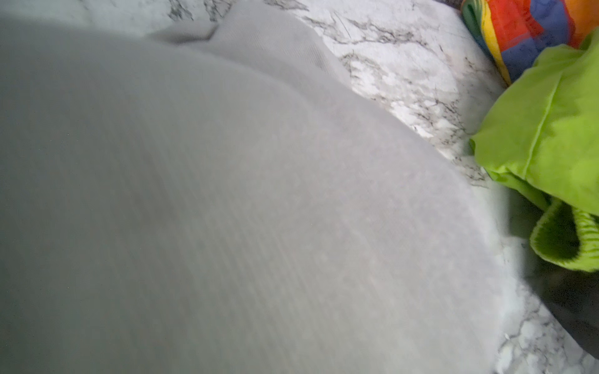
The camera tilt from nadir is 22 deg.
